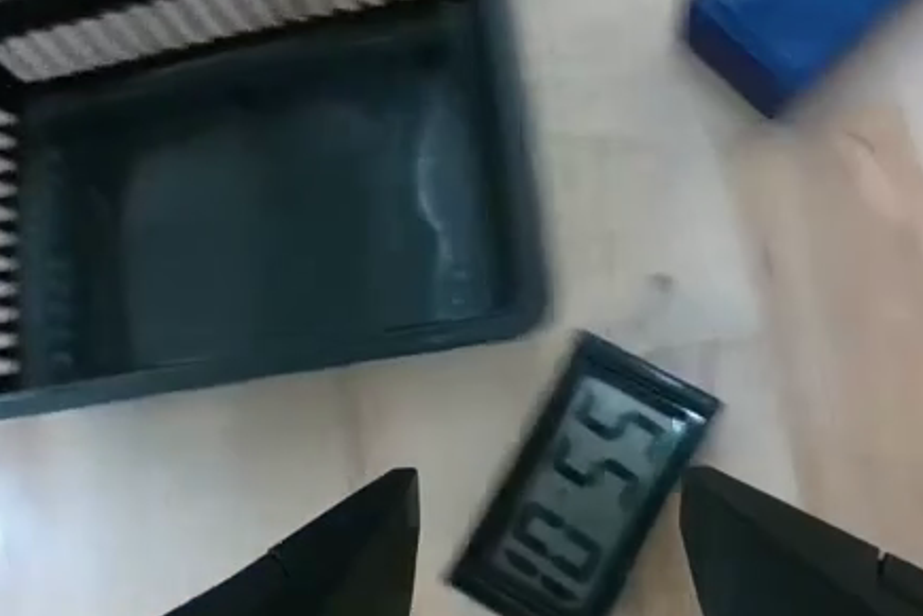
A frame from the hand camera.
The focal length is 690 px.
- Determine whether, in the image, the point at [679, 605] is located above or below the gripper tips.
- below
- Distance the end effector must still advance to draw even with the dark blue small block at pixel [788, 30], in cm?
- 6.7 cm
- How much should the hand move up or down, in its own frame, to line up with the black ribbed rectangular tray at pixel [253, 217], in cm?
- up: 3.2 cm
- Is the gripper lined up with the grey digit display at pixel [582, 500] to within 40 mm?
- yep
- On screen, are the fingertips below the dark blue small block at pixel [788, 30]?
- yep
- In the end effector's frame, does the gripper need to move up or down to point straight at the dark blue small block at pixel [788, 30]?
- up
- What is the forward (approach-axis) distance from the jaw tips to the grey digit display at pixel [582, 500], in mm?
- 31 mm
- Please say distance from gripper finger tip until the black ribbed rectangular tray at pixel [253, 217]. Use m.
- 0.114 m
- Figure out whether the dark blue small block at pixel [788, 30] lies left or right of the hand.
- right
